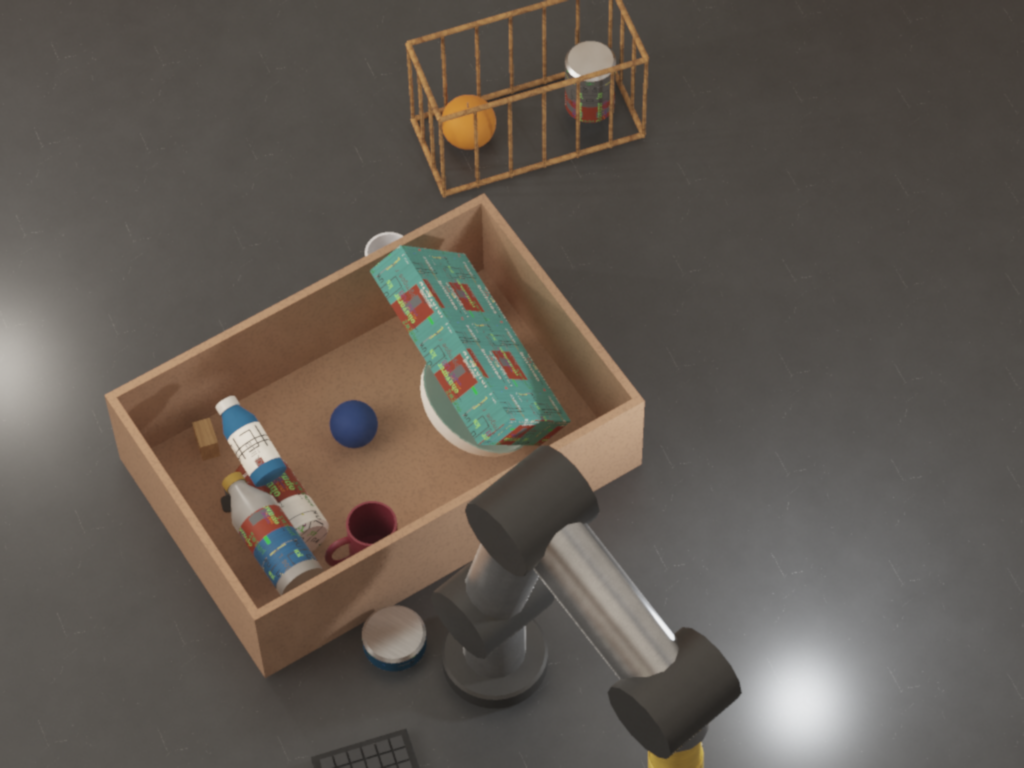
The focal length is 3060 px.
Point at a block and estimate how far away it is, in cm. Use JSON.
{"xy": [206, 439], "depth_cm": 419.8}
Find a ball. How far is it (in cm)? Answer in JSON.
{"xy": [353, 424], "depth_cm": 418.0}
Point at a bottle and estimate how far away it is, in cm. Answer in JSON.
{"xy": [270, 535], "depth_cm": 401.6}
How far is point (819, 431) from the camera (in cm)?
424.0
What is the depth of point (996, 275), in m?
4.369
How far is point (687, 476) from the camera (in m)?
4.206
